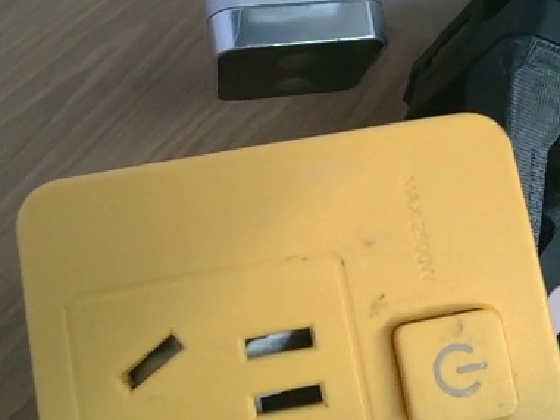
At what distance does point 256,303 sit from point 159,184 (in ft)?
0.060

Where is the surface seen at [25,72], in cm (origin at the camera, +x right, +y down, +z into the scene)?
(-9.1, -4.9, 22.0)

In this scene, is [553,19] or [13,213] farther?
[13,213]

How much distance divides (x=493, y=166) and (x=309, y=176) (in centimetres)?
2.3

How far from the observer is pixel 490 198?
0.070m

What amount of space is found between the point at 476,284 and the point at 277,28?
3.24 inches

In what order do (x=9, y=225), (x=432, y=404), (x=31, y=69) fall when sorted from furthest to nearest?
1. (x=31, y=69)
2. (x=9, y=225)
3. (x=432, y=404)

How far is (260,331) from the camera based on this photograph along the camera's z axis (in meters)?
0.066

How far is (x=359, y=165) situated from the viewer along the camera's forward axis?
7.1 cm

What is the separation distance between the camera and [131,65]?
0.223 meters

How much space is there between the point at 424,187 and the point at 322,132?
0.491ft

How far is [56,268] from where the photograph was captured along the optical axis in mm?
69

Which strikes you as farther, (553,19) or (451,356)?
(553,19)

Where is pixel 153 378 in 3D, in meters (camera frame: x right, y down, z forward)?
(-0.014, 0.019, 0.066)

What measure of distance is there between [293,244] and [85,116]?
0.546ft

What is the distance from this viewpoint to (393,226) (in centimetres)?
6.9

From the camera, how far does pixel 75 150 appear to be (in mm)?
210

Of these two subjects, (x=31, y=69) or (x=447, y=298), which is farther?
(x=31, y=69)

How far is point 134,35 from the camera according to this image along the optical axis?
0.228m

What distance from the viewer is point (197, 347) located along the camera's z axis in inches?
2.61

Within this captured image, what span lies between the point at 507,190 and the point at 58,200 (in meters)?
0.055

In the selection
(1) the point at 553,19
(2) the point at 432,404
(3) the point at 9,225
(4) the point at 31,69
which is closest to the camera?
(2) the point at 432,404

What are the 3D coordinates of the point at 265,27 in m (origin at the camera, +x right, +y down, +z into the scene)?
(-0.003, -0.040, 0.130)
